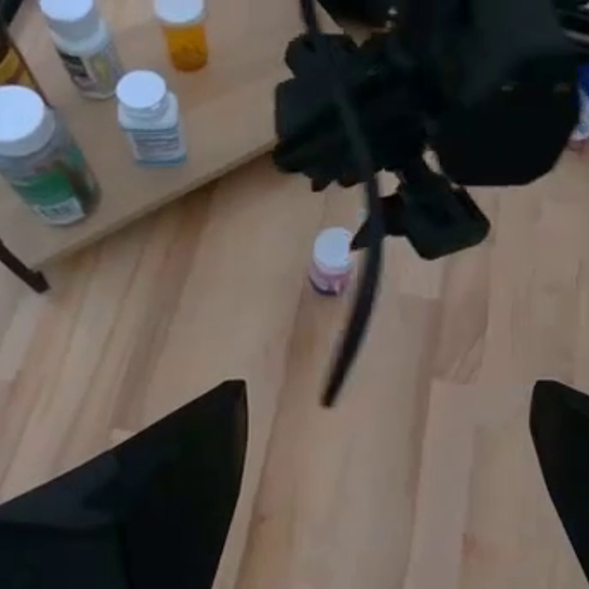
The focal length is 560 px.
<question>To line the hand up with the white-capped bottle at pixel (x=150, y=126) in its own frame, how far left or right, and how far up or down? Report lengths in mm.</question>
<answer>left by 178; up by 45</answer>
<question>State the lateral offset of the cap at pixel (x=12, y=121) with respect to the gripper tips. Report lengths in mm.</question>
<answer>left by 250</answer>
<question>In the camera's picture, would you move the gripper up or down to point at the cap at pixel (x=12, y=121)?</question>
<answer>up</answer>
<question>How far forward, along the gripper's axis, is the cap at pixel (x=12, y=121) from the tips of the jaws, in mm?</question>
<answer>319</answer>
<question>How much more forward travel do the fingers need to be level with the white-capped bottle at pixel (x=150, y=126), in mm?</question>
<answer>398</answer>
